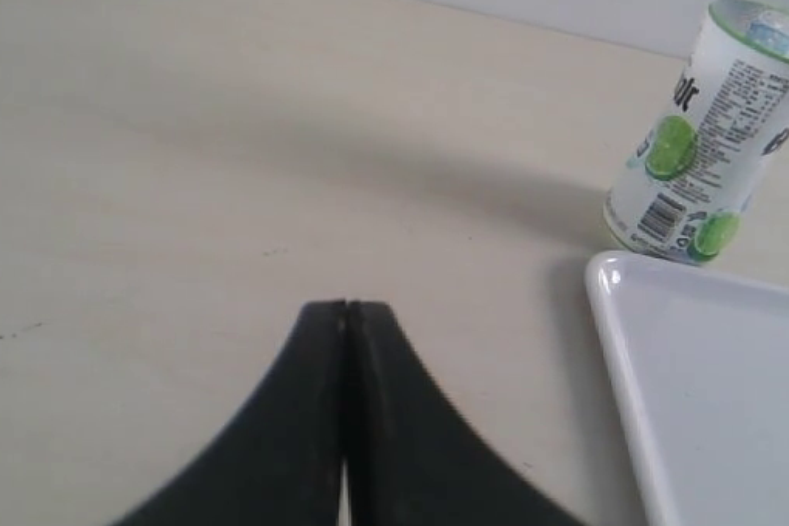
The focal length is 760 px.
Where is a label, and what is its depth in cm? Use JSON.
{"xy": [679, 197], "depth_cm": 40.9}
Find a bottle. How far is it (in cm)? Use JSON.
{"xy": [769, 51], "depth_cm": 35.6}
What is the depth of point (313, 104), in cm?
49.0
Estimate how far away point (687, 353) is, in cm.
38.0
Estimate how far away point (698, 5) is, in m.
0.657
